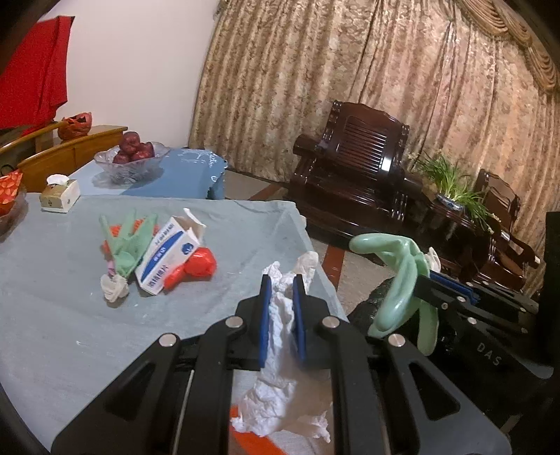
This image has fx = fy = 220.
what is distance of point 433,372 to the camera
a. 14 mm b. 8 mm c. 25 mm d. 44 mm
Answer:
d. 44 mm
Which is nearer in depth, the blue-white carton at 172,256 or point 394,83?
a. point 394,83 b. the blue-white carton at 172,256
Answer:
b. the blue-white carton at 172,256
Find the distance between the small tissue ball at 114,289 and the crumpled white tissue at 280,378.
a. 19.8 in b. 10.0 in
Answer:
b. 10.0 in
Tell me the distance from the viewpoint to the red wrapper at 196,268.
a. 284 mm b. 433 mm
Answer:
a. 284 mm
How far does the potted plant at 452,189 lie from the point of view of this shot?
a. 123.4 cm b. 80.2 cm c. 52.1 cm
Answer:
a. 123.4 cm
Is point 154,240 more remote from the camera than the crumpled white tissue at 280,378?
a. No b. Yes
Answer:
b. Yes
